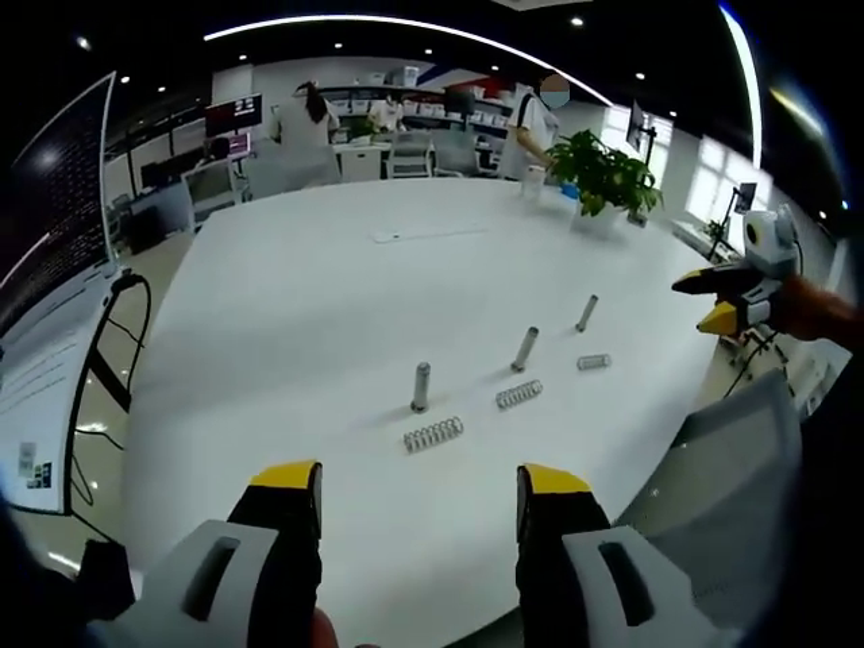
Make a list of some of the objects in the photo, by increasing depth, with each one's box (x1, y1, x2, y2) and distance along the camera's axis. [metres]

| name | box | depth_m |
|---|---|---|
| metal spring | [404, 417, 464, 454] | 0.240 |
| metal bolt | [410, 362, 431, 413] | 0.260 |
| metal spring | [495, 379, 543, 410] | 0.280 |
| metal bolt | [510, 327, 539, 373] | 0.311 |
| metal spring | [578, 354, 612, 370] | 0.324 |
| green potted plant | [547, 130, 663, 219] | 0.607 |
| gray office chair | [244, 146, 342, 200] | 0.934 |
| gray office chair | [182, 159, 242, 231] | 1.566 |
| gray office chair | [432, 130, 481, 177] | 2.060 |
| gray office chair | [387, 131, 432, 178] | 2.586 |
| green potted plant | [348, 117, 375, 143] | 2.776 |

